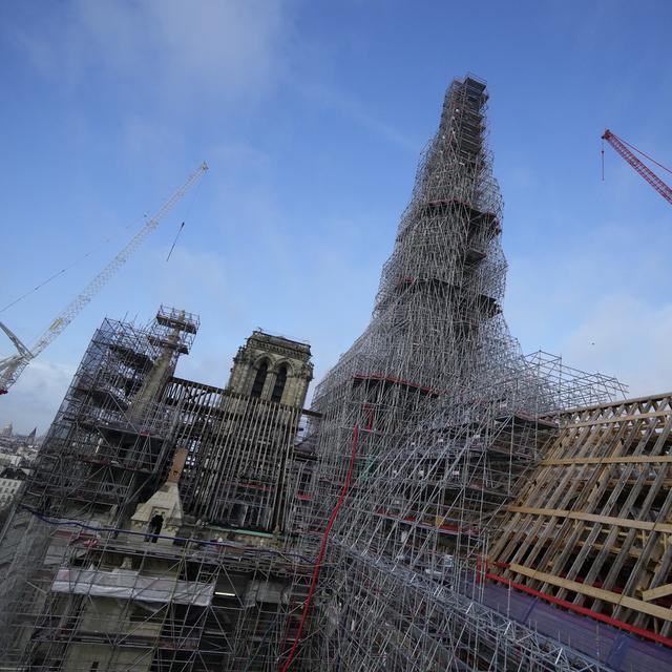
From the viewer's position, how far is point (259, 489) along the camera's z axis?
2847cm

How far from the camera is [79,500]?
22.9 m

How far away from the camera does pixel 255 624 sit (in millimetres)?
19328

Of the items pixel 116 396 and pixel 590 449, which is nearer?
pixel 590 449

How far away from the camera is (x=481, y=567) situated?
46.6ft

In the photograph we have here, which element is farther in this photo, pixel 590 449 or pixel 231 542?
pixel 231 542

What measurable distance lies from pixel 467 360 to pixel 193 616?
21220 mm

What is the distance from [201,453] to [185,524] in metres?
5.96

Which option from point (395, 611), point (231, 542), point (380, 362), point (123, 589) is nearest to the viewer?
point (395, 611)

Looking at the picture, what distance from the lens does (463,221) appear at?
3353cm

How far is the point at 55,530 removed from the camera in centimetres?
1912

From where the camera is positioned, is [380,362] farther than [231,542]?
Yes

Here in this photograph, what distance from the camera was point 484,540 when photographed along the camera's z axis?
49.1ft

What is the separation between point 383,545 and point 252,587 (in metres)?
7.32

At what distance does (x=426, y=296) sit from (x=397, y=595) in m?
21.1

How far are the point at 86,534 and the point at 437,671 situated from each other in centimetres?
1452

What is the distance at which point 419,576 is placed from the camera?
13578 mm

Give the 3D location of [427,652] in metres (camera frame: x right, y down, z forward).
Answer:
(2.56, 8.82, 11.80)

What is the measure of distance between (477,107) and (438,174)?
12.3 meters

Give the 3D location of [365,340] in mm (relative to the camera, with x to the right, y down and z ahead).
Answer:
(2176, 344, 30812)

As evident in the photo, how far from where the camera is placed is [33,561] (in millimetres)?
19531

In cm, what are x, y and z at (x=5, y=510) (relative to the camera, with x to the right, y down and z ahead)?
(-4199, 2223, 5388)

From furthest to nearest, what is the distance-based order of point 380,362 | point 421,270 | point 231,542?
1. point 421,270
2. point 380,362
3. point 231,542
